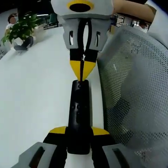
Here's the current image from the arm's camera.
Q: depth of the slim black remote control at <79, 111>
In centimetres, please. Return JSON.
A: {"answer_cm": 12.2}
Q: Range to the white table at <27, 101>? In centimetres, please. Return JSON.
A: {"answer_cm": 14.8}
Q: Find the depth of the spot at <116, 62>. In centimetres, please. Return JSON.
A: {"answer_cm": 18.4}
Q: Determine whether the spot at <46, 91> is located at a distance greater than 7.4cm from the camera. Return JSON.
A: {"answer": true}
Q: What distance is there between the slim black remote control at <79, 111> and the white table at <27, 101>? In centimetres, please. Return JSON.
A: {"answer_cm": 14.2}
Q: The spot at <92, 75> is how far from the spot at <31, 62>? In centimetres, please. Return JSON.
A: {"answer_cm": 27.1}
Q: Depth of the spot at <92, 75> from the viewer? In centimetres, please. Return JSON.
A: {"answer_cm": 20.6}
